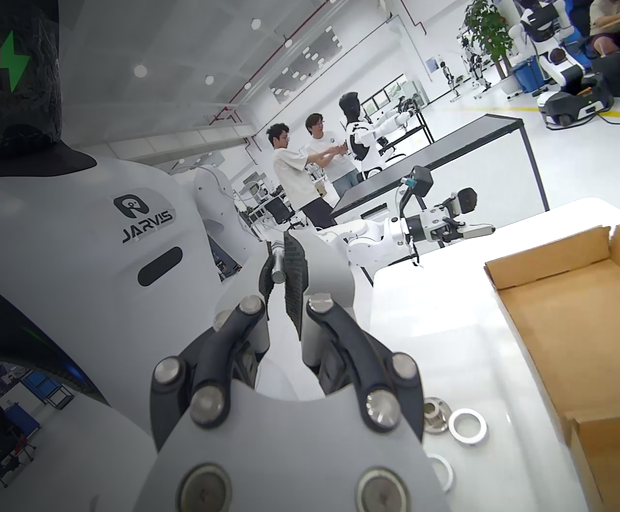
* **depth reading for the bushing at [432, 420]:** 0.335 m
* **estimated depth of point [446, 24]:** 4.385 m
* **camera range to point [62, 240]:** 0.217 m
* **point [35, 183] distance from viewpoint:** 0.229 m
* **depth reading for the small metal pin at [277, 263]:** 0.121 m
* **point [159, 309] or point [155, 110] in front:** Point [159, 309]
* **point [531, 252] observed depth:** 0.417 m
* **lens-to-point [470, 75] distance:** 4.500 m
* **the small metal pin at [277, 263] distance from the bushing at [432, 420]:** 0.396 m
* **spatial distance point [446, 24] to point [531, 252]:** 6.728 m
